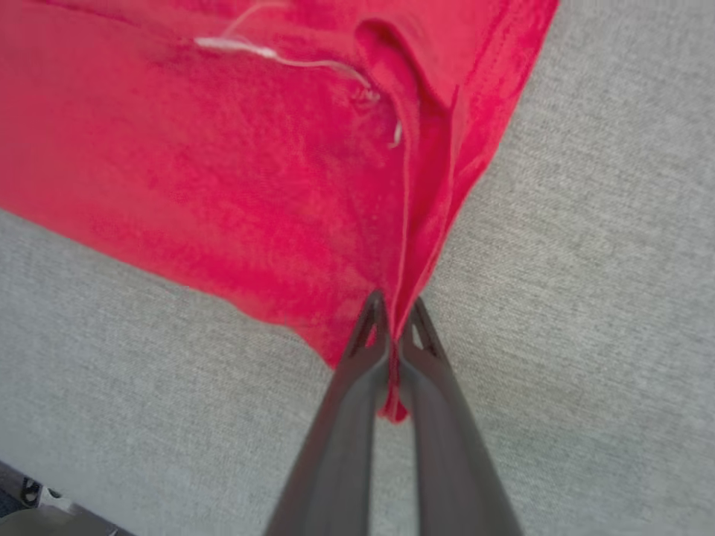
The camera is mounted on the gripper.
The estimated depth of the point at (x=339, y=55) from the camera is 10.8cm.
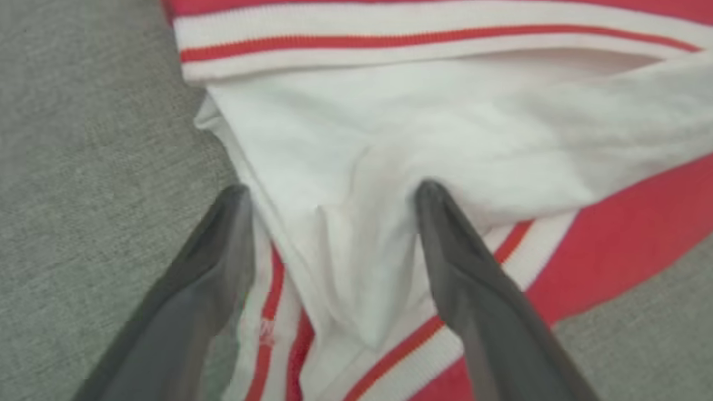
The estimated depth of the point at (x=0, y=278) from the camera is 11.0cm.
